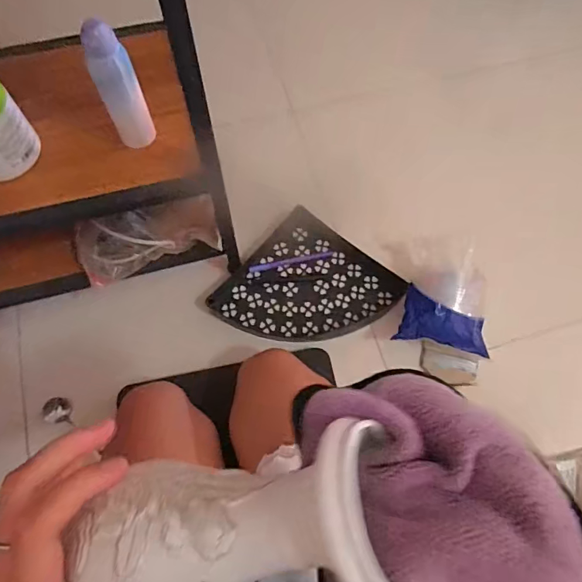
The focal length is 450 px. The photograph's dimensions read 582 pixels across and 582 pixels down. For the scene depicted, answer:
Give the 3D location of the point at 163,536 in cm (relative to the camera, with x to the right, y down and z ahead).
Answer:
(-5.3, 10.1, 18.5)

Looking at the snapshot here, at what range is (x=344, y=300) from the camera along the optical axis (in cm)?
82.2

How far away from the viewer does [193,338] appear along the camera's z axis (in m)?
0.812

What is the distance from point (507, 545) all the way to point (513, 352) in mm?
1035

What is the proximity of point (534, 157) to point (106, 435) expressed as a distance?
1212 millimetres

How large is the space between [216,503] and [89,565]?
6.4 cm

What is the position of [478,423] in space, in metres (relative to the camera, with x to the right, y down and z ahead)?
(0.073, 0.052, 0.175)

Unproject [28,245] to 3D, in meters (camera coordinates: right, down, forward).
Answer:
(-0.409, -0.072, 0.702)

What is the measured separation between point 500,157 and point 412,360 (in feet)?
2.322

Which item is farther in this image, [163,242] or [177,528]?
[163,242]

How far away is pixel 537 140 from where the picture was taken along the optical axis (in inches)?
44.27

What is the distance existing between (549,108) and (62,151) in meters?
1.112

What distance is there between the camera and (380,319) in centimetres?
81.0

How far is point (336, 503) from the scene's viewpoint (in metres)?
0.146

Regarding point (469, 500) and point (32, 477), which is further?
point (32, 477)

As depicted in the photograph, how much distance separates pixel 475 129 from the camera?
47.81 inches

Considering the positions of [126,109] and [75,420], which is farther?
[75,420]

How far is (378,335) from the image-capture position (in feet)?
2.636

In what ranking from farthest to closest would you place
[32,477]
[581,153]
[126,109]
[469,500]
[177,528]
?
[581,153] → [126,109] → [32,477] → [177,528] → [469,500]

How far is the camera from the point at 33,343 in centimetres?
77.8

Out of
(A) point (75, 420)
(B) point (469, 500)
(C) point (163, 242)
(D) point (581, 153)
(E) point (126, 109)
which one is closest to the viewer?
(B) point (469, 500)

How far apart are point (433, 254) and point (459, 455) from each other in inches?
24.70

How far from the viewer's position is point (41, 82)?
55.1 cm
